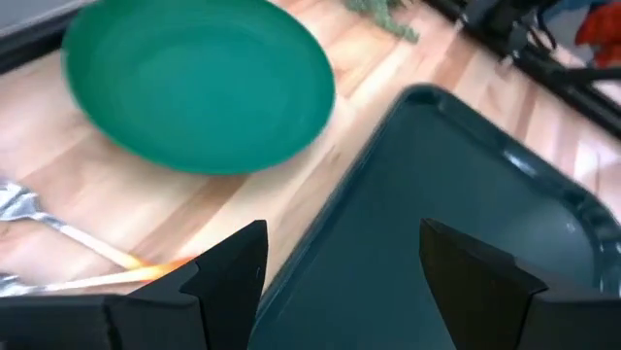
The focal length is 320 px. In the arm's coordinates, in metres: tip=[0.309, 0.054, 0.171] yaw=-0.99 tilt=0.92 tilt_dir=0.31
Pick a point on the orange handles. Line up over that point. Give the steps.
Orange handles: pixel (145, 266)
Where the gripper would land: (254, 308)
Gap right in the picture ≈ -0.092 m
Gap up in the picture ≈ 0.027 m
Picture right, in the arm's axes = (cos(yaw), sin(yaw)) = (cos(-0.99), sin(-0.99)) = (0.549, -0.836)
Picture up, in the arm's axes = (-sin(yaw), cos(yaw)) = (0.836, 0.549)
Move = gap right × picture right + gap up × picture up = -0.092 × (0.549, -0.836) + 0.027 × (0.836, 0.549) = (-0.028, 0.092) m
Target = tip + move = (0.309, 0.054) + (-0.028, 0.092) = (0.281, 0.146) m
Distance to move = √((-0.028)² + 0.092²) = 0.096 m
Lined up to begin with (within 0.02 m)? 0.096 ≥ 0.02, so no
